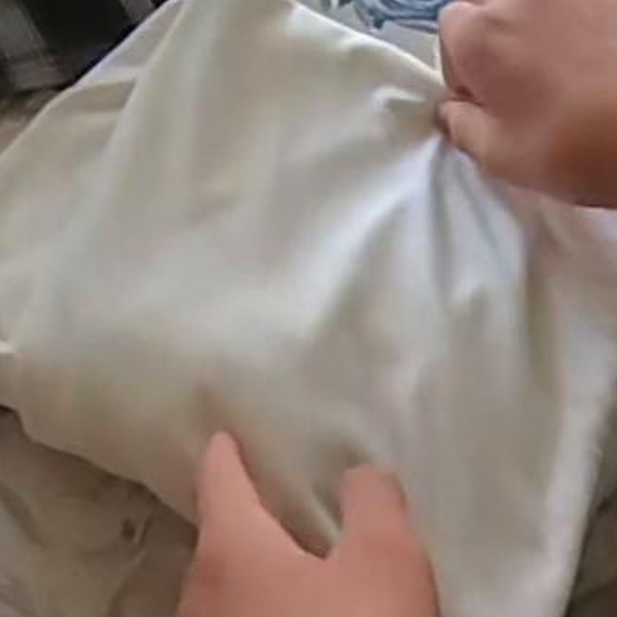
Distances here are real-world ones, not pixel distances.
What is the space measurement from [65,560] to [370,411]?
0.119 m

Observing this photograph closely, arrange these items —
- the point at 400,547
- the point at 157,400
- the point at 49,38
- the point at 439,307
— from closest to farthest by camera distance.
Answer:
the point at 400,547 → the point at 157,400 → the point at 439,307 → the point at 49,38

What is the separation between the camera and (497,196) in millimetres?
451

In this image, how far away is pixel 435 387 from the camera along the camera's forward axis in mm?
408

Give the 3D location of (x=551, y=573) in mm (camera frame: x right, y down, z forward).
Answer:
(79, 86, 387)

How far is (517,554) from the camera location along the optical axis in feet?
1.277

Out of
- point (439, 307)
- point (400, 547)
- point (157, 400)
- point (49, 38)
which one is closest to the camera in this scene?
point (400, 547)

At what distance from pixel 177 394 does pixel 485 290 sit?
12.4cm

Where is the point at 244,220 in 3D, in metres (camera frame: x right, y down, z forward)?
(-0.025, -0.034, 0.436)

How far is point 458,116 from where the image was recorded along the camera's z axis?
46.1 cm

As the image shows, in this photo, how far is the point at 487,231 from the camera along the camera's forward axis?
1.455ft

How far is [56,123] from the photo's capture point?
0.465 metres

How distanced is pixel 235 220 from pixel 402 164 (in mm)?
77

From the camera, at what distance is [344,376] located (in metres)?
0.402

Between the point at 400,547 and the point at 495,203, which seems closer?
the point at 400,547

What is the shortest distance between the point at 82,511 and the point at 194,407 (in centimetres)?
6.6

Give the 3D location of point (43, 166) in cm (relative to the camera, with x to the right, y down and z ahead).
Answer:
(-10.9, -5.8, 45.8)

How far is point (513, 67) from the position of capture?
0.403 metres

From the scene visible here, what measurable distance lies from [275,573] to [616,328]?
196 millimetres

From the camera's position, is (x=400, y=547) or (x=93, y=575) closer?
(x=400, y=547)

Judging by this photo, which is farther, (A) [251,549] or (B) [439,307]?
(B) [439,307]

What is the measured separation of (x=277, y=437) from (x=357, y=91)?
0.549 feet

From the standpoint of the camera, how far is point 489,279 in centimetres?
42.8
